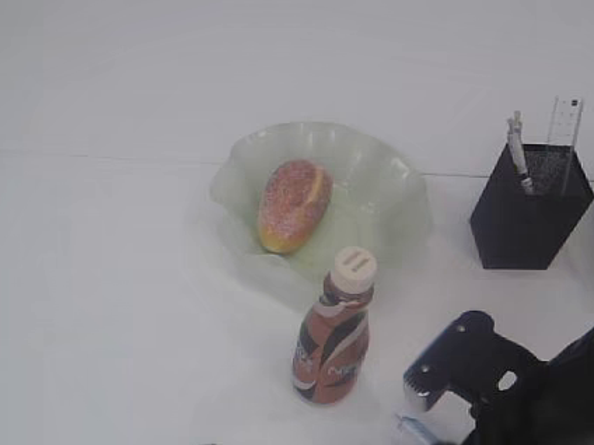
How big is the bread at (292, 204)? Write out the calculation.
Physical size ≈ 9.8 cm
Edges: (270, 249), (313, 162)
Size in pixels = √((313 - 270)² + (249 - 162)²) = 97 px
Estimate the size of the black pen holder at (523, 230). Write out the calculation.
Physical size ≈ 12.9 cm
Edges: (502, 268), (560, 147)
Size in pixels = √((560 - 502)² + (268 - 147)²) = 134 px
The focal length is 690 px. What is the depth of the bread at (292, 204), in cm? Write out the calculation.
Depth = focal length × physical size / size in pixels = 690 × 9.8 / 97 = 69.7 cm
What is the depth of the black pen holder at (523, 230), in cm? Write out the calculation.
Depth = focal length × physical size / size in pixels = 690 × 12.9 / 134 = 66.4 cm
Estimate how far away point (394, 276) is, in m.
0.695
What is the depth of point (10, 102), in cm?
76.4
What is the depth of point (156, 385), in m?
0.589
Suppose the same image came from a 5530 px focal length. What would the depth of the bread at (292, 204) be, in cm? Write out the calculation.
Depth = focal length × physical size / size in pixels = 5530 × 9.8 / 97 = 558.7 cm
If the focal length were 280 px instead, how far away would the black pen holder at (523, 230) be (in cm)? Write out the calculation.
Depth = focal length × physical size / size in pixels = 280 × 12.9 / 134 = 27.0 cm
